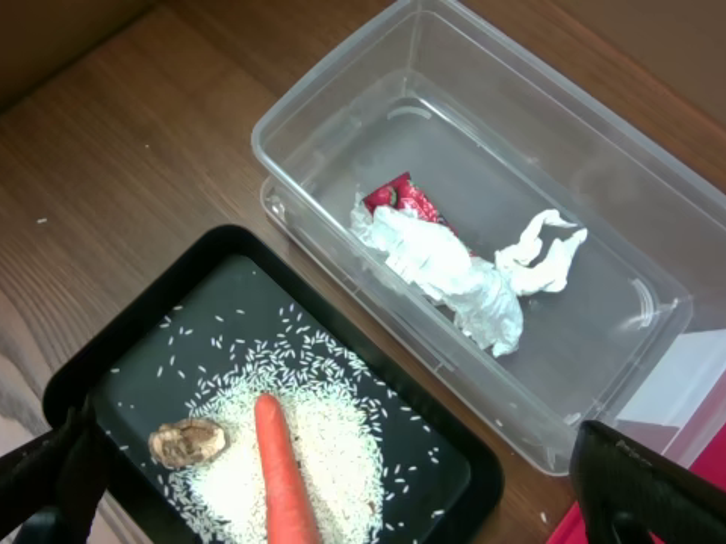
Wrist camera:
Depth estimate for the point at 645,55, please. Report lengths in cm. 46.9 cm
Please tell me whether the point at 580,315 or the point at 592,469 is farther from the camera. the point at 580,315
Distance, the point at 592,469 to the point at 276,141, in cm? 29.2 cm
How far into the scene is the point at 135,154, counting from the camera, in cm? 41.8 cm
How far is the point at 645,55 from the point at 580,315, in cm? 26.4 cm
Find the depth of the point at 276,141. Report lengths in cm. 33.4 cm
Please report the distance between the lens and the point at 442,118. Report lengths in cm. 44.8 cm
